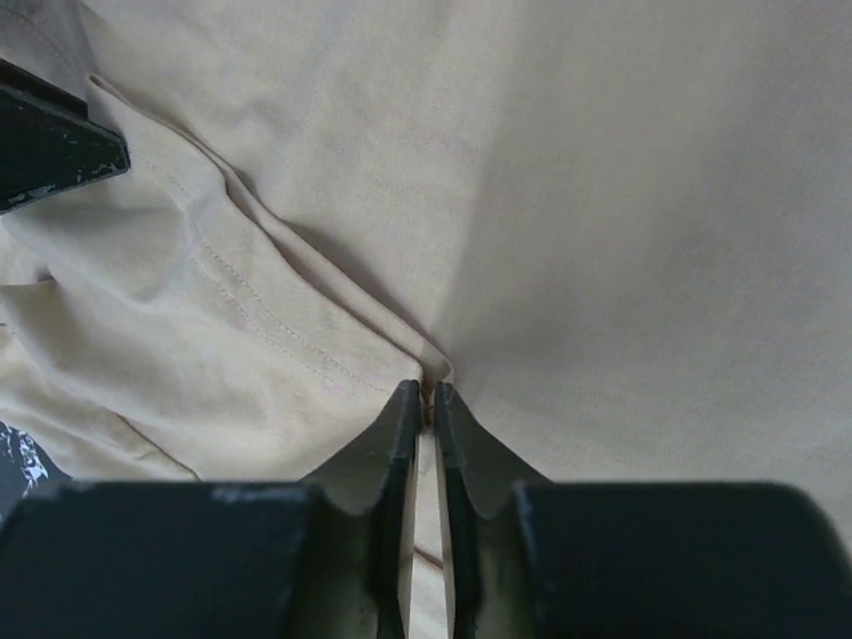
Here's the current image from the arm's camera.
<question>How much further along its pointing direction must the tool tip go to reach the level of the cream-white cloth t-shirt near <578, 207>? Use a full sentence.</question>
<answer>The approach depth from the fingertips to the cream-white cloth t-shirt near <578, 207> is about 26 mm.</answer>
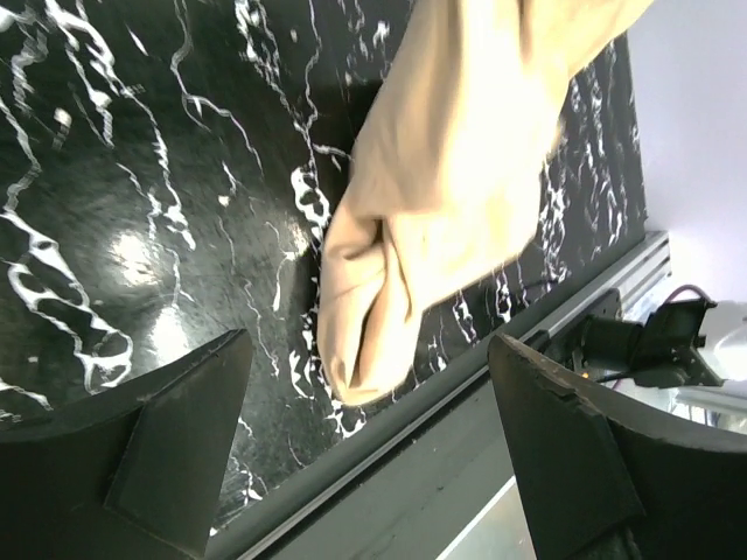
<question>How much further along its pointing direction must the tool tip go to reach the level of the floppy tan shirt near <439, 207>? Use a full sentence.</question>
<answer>The approach depth from the fingertips to the floppy tan shirt near <439, 207> is about 129 mm.</answer>
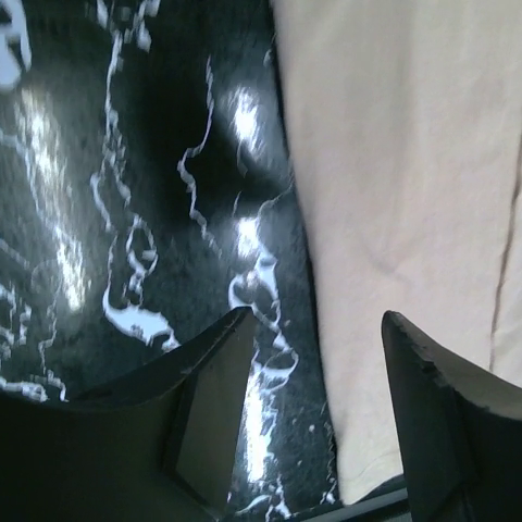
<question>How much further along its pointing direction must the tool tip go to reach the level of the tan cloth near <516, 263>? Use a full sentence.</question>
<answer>The approach depth from the fingertips to the tan cloth near <516, 263> is about 90 mm.</answer>
